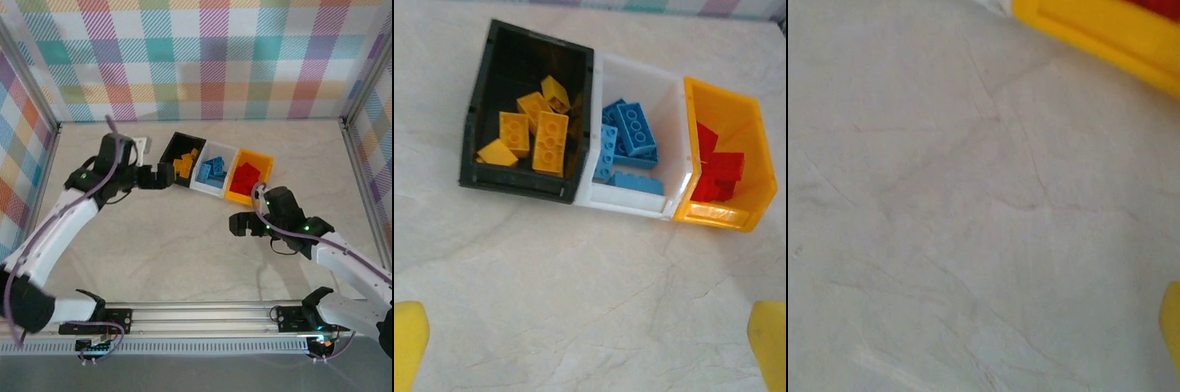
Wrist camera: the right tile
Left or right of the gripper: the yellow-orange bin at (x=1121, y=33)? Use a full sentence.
Relative to my fingers, the yellow-orange bin at (x=1121, y=33) is on my right.

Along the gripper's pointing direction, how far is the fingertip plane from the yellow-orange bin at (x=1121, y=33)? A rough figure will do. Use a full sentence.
Looking down the gripper's axis, the fingertips are behind the yellow-orange bin at (x=1121, y=33) by 12 cm.

